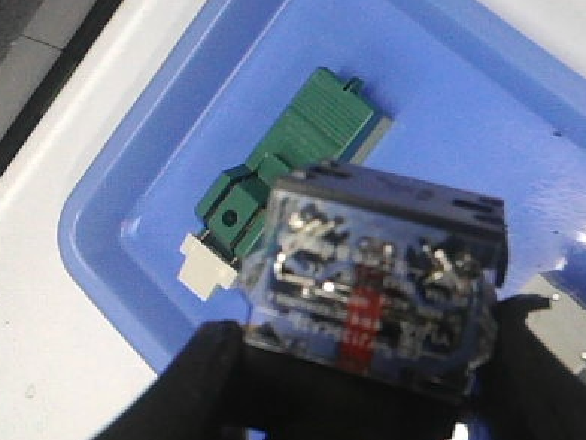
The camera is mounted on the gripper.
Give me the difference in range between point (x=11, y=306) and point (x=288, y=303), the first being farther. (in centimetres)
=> Approximately 40.0 cm
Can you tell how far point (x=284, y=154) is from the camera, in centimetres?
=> Approximately 38.8 cm
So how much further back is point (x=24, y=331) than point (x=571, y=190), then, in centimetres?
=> Approximately 15.3 cm
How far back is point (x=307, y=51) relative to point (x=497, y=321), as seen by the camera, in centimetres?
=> Approximately 31.0 cm
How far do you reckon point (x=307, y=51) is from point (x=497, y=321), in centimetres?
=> Approximately 33.0 cm
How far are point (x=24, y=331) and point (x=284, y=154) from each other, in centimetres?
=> Approximately 23.3 cm
